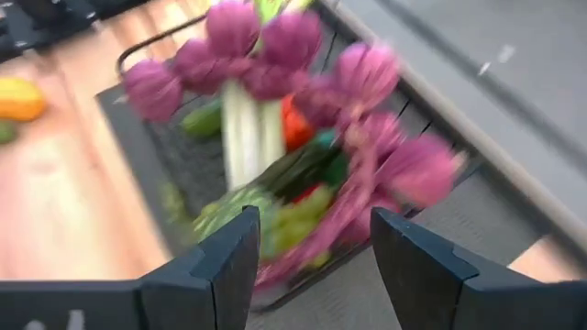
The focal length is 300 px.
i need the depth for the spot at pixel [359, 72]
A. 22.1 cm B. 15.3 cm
A. 22.1 cm
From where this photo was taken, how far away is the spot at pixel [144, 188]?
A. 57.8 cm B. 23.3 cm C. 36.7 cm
C. 36.7 cm
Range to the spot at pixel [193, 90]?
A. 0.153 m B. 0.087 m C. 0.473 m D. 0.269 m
D. 0.269 m
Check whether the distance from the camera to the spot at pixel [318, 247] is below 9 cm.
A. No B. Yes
A. No
